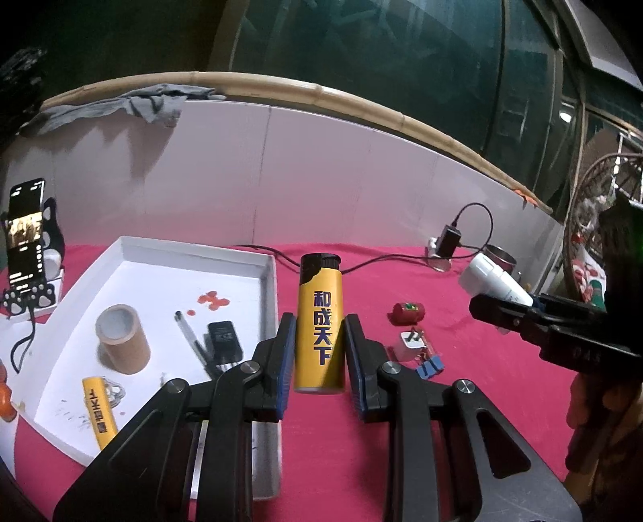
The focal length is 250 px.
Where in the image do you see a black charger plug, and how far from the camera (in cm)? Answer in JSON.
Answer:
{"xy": [224, 339], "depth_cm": 22.3}

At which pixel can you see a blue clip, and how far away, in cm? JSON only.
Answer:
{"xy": [430, 368], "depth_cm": 25.0}

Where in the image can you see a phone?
[25, 233]

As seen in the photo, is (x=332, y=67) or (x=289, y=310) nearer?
(x=289, y=310)

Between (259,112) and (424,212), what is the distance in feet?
1.437

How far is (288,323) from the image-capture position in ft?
0.359

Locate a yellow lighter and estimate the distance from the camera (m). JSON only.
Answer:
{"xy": [320, 323], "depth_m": 0.114}

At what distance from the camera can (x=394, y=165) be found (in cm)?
46.3

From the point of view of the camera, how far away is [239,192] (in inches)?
15.03

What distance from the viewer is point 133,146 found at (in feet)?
0.878

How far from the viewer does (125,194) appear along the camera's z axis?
0.976ft

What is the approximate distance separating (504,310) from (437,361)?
154mm

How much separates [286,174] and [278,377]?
373 millimetres

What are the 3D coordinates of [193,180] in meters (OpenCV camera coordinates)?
(-0.195, -0.130, 0.340)

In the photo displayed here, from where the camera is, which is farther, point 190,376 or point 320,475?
point 190,376

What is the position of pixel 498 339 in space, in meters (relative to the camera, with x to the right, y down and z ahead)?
(0.316, 0.133, 0.332)

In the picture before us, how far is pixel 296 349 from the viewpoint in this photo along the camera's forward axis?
0.109m

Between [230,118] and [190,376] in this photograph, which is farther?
[230,118]

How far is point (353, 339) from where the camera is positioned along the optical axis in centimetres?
10.0

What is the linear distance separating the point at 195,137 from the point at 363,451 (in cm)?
44.3

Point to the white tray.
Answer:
(270, 289)

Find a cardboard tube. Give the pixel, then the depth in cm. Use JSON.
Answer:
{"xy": [123, 338], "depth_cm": 15.5}

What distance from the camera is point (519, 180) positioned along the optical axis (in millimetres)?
851
